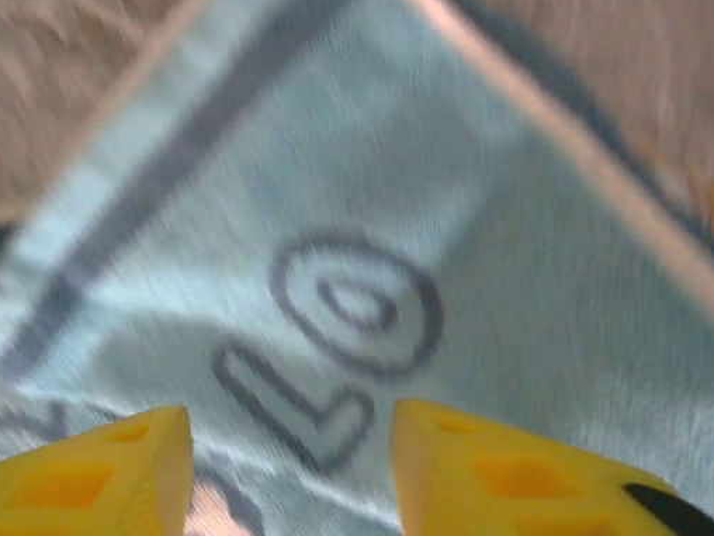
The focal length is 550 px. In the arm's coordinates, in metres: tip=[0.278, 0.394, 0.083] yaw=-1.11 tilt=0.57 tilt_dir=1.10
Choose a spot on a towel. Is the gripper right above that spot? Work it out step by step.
Towel: pixel (397, 235)
Going straight down, the gripper lands at: (365, 355)
Error right in the image ≈ 0.010 m
Error up in the image ≈ 0.032 m
Image right, in the arm's axes = (cos(yaw), sin(yaw)) = (cos(-1.11), sin(-1.11)) = (0.445, -0.896)
Image up, in the arm's axes = (-sin(yaw), cos(yaw)) = (0.896, 0.445)
Move = error right × image right + error up × image up = 0.010 × (0.445, -0.896) + 0.032 × (0.896, 0.445) = (0.033, 0.005) m
Target = tip + move = (0.278, 0.394) + (0.033, 0.005) = (0.311, 0.399) m
Length of the move = √(0.033² + 0.005²) = 0.033 m
Lined up (within 0.02 m)? 0.033 ≥ 0.02, so no
